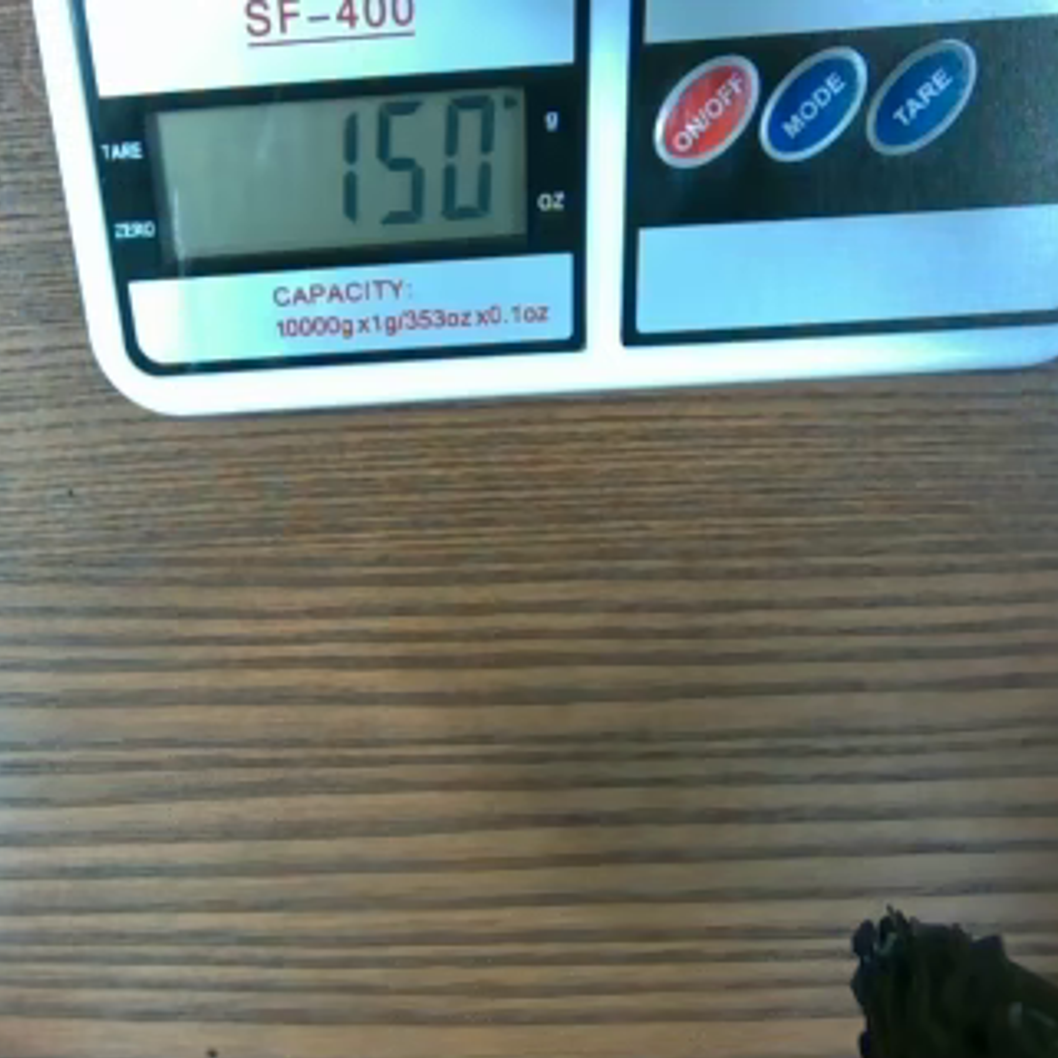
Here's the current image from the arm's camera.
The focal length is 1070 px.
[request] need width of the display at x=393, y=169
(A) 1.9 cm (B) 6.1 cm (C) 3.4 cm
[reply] A
